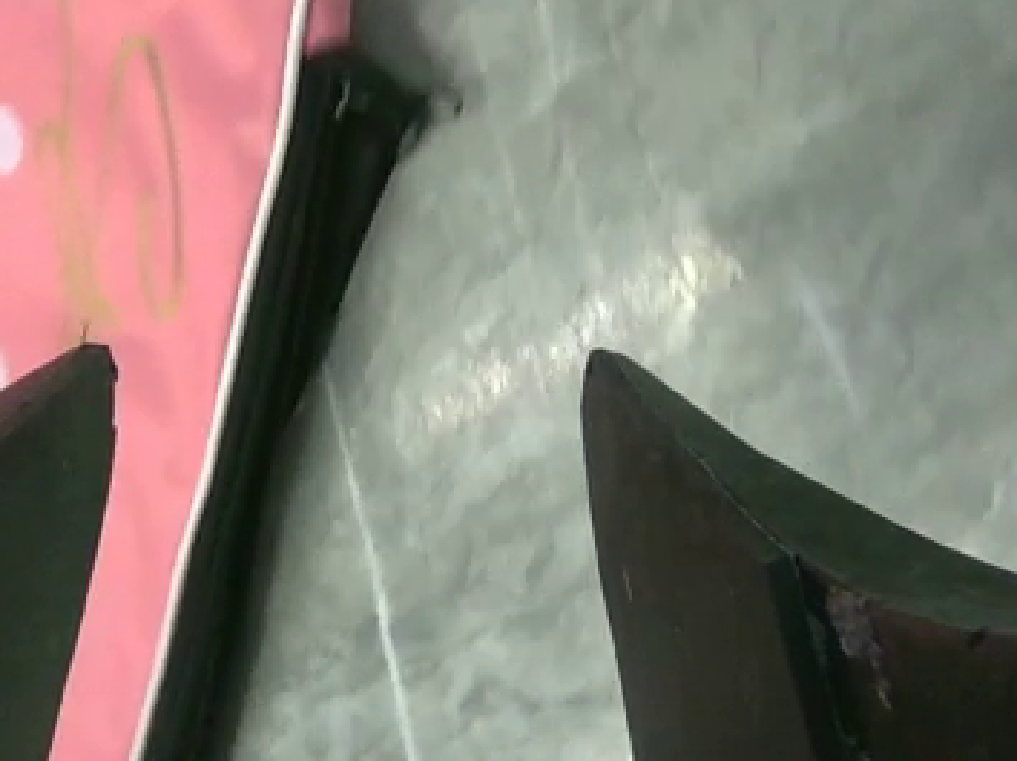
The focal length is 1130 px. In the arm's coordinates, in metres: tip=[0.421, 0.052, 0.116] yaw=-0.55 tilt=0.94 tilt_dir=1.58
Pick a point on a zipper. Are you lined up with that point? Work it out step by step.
Zipper: pixel (357, 122)
Where the gripper would land if it went straight down: (658, 280)
Error right in the image ≈ -0.070 m
Error up in the image ≈ 0.031 m
Image right, in the arm's axes = (cos(yaw), sin(yaw)) = (cos(-0.55), sin(-0.55)) = (0.853, -0.523)
Image up, in the arm's axes = (-sin(yaw), cos(yaw)) = (0.523, 0.853)
Move = error right * image right + error up * image up = -0.070 * (0.853, -0.523) + 0.031 * (0.523, 0.853) = (-0.043, 0.063) m
Goal = tip + move = (0.421, 0.052) + (-0.043, 0.063) = (0.378, 0.115) m
Length of the move = sqrt((-0.043)^2 + 0.063^2) = 0.076 m
Lined up (within 0.02 m)? 0.076 >= 0.02, so no
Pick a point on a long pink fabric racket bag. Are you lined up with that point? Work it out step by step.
Long pink fabric racket bag: pixel (64, 99)
Where the gripper would land if it went straight down: (658, 280)
Error right in the image ≈ -0.147 m
Error up in the image ≈ 0.037 m
Image right, in the arm's axes = (cos(yaw), sin(yaw)) = (cos(-0.55), sin(-0.55)) = (0.853, -0.523)
Image up, in the arm's axes = (-sin(yaw), cos(yaw)) = (0.523, 0.853)
Move = error right * image right + error up * image up = -0.147 * (0.853, -0.523) + 0.037 * (0.523, 0.853) = (-0.106, 0.108) m
Goal = tip + move = (0.421, 0.052) + (-0.106, 0.108) = (0.315, 0.160) m
Length of the move = sqrt((-0.106)^2 + 0.108^2) = 0.151 m
Lined up (within 0.02 m)? 0.151 >= 0.02, so no
